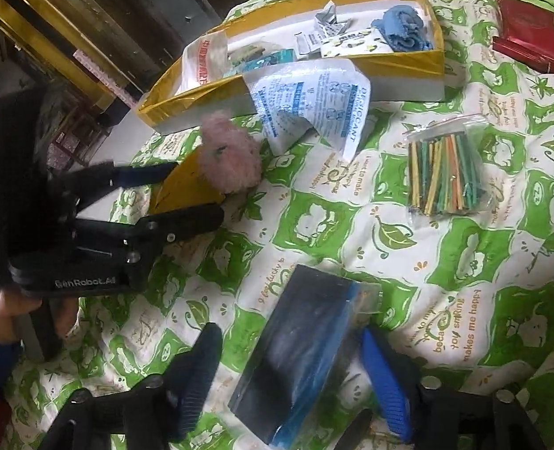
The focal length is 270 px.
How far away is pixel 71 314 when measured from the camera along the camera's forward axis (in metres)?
0.150

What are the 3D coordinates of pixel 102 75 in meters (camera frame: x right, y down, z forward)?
(-1.599, -1.425, 1.848)

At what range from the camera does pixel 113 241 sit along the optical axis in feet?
0.397

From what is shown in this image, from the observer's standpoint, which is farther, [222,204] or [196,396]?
[222,204]

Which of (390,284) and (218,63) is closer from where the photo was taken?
(390,284)

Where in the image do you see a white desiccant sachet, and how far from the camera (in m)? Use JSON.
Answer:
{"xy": [317, 93], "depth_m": 0.151}

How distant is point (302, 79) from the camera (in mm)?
156

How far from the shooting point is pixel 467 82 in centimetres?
14.6

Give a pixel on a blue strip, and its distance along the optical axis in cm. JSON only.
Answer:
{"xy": [303, 358], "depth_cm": 9.9}

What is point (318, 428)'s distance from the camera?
0.321ft

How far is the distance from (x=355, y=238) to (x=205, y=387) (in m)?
0.104

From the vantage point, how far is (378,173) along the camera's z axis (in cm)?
15.1

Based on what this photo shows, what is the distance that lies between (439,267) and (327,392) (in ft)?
0.250

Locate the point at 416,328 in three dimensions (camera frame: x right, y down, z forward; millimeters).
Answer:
(62, 45, 103)

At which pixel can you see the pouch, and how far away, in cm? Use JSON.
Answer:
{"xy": [184, 190], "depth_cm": 17.0}

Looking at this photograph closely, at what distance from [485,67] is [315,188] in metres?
0.183

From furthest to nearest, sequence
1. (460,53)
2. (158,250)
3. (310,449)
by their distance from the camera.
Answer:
(460,53), (158,250), (310,449)

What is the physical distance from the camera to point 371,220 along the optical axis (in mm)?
141

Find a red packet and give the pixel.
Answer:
(529, 36)

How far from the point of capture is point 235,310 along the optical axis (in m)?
0.149

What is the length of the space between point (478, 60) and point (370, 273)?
0.684 feet
